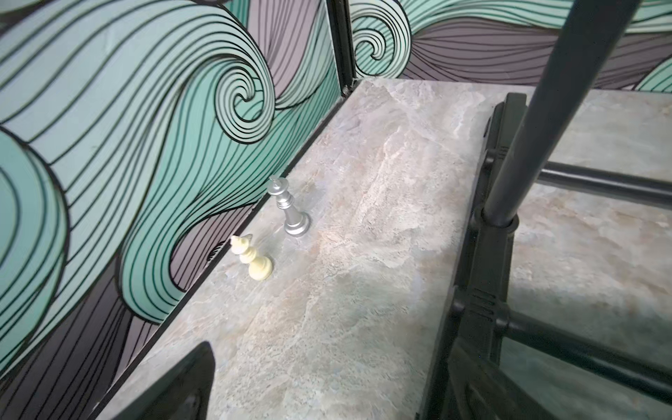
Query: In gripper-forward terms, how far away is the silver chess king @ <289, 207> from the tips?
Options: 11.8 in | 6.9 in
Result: 6.9 in
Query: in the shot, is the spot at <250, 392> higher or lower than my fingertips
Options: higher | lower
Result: lower
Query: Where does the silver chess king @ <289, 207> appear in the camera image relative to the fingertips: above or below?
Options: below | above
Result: above
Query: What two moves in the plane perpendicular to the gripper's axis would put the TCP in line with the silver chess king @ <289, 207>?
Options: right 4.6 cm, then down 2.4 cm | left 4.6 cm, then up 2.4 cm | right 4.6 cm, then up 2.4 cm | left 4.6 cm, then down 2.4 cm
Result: left 4.6 cm, then down 2.4 cm
